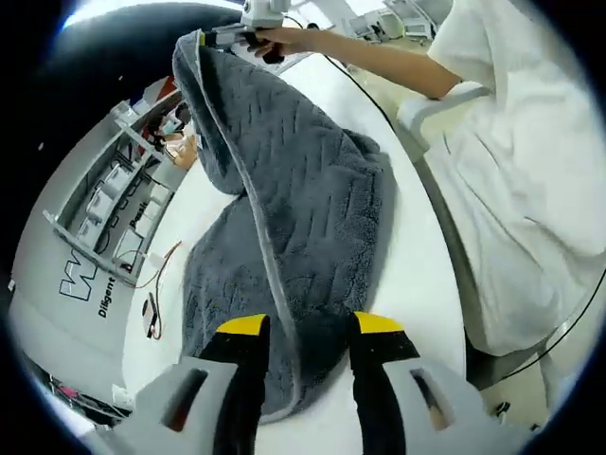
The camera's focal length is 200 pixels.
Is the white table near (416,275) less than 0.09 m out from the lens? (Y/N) N
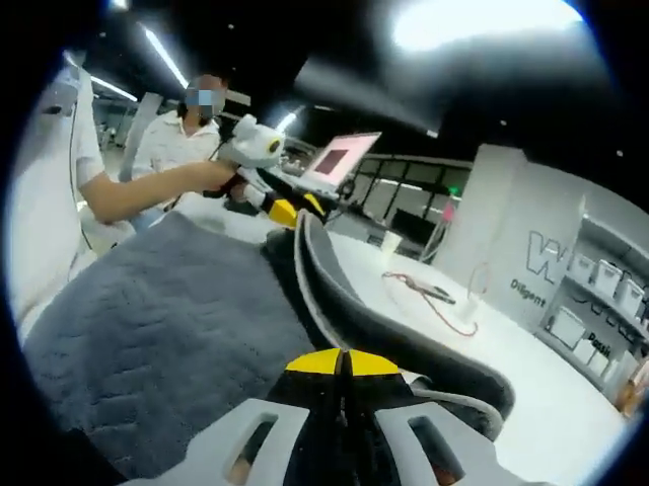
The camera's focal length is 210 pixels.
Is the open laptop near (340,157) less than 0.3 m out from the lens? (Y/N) N
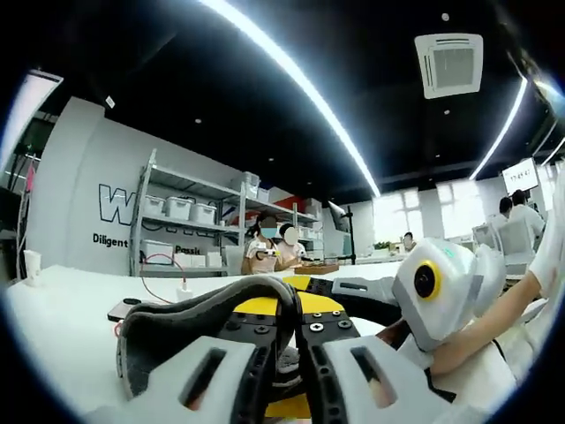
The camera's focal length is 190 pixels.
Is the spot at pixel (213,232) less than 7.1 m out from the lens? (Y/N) Y
